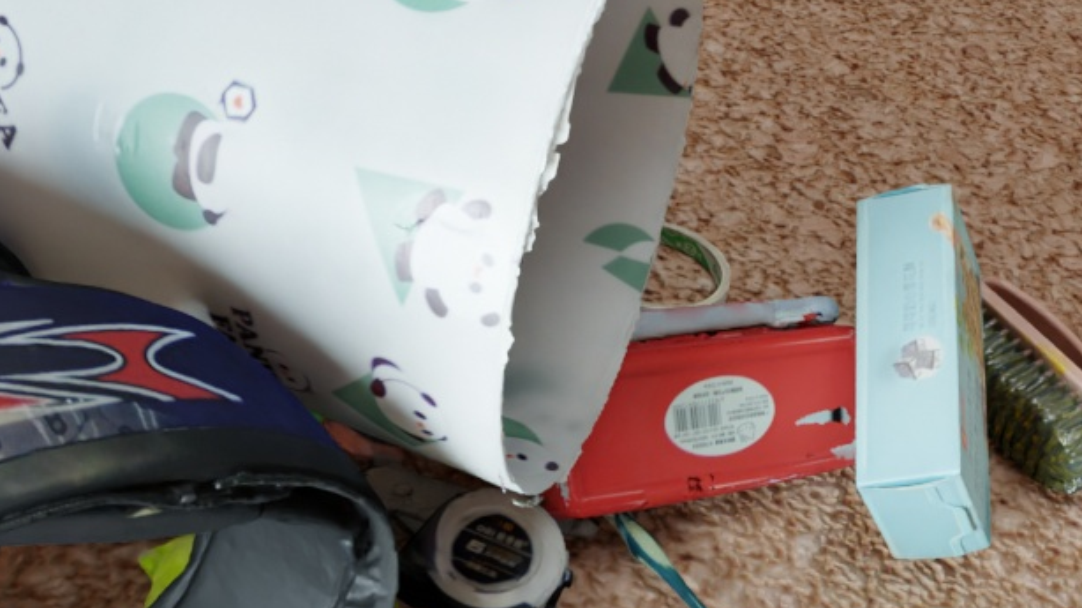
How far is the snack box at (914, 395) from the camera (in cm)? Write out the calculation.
Edge pixels: (921, 185), (918, 560)
Physical size ≈ 18.4 cm
Size in the image = sqrt((921 - 918)^2 + (560 - 185)^2) = 375 px
Focal length ≈ 1620 px
Distance = focal length * physical size / size in the image = 1620 * 18.4 / 375 = 79.5 cm
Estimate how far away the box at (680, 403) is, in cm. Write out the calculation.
Edge pixels: (545, 495), (854, 455)
Physical size ≈ 15.3 cm
Size in the image = sqrt((854 - 545)^2 + (495 - 455)^2) = 312 px
Distance = focal length * physical size / size in the image = 1620 * 15.3 / 312 = 79.4 cm
